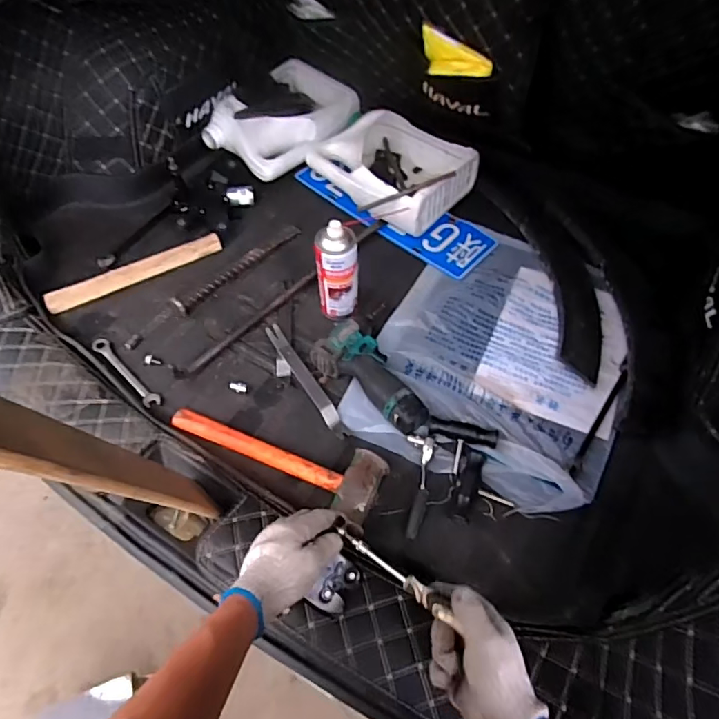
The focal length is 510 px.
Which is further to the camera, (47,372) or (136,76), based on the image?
(136,76)

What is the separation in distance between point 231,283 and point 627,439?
678 millimetres

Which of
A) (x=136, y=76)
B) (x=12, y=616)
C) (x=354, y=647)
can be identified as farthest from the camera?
(x=12, y=616)

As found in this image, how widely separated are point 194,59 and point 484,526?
3.280 feet

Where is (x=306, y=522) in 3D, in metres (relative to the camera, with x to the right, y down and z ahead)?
(-0.058, 0.178, 0.558)

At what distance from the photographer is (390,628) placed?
575 millimetres

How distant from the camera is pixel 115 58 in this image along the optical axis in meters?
0.896

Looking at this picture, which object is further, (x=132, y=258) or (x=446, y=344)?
(x=132, y=258)

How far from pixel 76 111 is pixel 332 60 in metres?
0.500

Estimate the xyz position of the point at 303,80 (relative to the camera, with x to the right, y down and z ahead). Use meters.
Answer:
(-0.129, -0.641, 1.172)

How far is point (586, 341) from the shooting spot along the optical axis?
810mm

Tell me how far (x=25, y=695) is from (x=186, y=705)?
1181 mm

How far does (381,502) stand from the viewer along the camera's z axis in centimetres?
71.9

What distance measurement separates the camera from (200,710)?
0.378 m

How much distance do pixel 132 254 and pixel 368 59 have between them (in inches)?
22.89

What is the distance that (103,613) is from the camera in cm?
134.7

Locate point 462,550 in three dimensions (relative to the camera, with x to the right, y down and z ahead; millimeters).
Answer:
(135, 251, 669)

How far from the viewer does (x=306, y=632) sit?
0.580 m

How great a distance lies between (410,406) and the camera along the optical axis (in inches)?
28.96

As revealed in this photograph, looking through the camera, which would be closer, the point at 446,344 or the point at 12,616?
the point at 446,344

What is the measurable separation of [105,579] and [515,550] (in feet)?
3.902

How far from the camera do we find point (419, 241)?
98.0 cm

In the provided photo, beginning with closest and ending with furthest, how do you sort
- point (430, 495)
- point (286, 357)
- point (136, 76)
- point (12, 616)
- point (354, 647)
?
point (354, 647)
point (430, 495)
point (286, 357)
point (136, 76)
point (12, 616)
